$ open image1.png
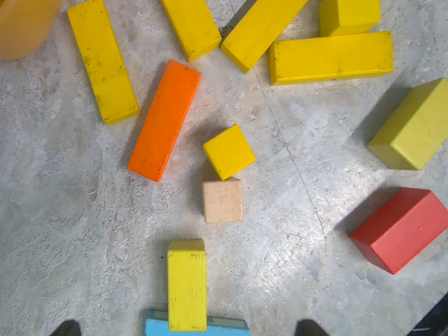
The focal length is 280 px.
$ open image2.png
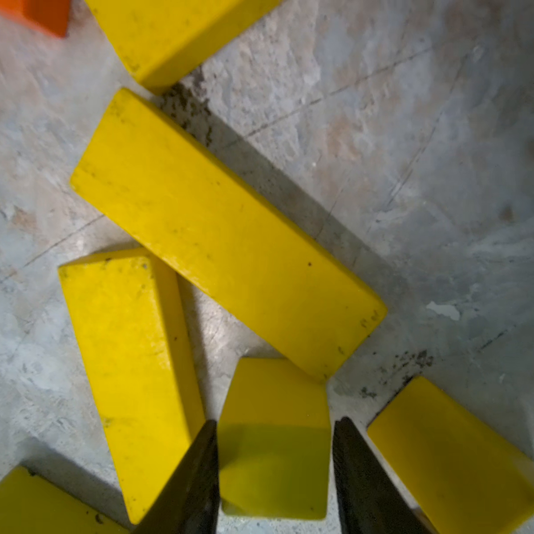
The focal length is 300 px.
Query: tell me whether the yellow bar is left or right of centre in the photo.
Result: right
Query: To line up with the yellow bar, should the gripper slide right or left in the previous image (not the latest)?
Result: right
